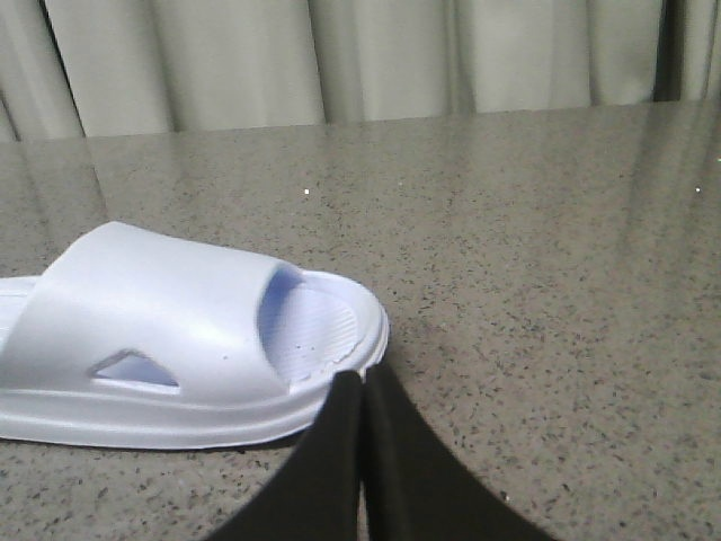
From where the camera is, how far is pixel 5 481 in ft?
0.638

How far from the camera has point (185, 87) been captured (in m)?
0.596

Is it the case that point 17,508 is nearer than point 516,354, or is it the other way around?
point 17,508

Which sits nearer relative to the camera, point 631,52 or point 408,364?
point 408,364

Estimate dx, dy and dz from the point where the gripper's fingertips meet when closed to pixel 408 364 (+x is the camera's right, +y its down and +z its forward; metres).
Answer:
(0.018, 0.014, 0.120)

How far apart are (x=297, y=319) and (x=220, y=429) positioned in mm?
63

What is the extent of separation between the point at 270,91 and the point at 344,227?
0.927ft

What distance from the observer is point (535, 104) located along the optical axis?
1.957 ft

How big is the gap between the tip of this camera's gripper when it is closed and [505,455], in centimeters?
9.5

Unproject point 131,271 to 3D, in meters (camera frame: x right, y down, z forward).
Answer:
(-0.088, 0.005, 0.208)

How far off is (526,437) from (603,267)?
5.41 inches

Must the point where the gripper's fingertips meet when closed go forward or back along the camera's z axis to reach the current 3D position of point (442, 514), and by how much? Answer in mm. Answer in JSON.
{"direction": "back", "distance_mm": 52}

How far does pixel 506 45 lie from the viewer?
0.573m

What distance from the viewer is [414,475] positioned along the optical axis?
7.4 cm

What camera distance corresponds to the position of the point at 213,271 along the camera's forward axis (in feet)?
0.727

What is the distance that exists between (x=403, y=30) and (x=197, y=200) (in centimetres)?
28.4

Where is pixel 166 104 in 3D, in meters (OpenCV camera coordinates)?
(-0.213, -0.165, 0.594)

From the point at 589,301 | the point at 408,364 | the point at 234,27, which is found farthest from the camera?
the point at 234,27

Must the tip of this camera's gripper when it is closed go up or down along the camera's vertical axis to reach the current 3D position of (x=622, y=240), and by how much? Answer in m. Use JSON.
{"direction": "up", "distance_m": 0.043}

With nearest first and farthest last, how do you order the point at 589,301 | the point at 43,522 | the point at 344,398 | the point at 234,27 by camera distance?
the point at 344,398 → the point at 43,522 → the point at 589,301 → the point at 234,27

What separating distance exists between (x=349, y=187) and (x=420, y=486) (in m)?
0.368

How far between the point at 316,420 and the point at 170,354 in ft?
0.378

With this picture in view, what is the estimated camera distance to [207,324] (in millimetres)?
196

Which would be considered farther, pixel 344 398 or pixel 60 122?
pixel 60 122

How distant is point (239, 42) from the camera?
1.857ft

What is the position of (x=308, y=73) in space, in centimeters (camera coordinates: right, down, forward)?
(-6.0, -19.4, 58.0)

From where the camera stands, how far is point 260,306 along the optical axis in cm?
21.1
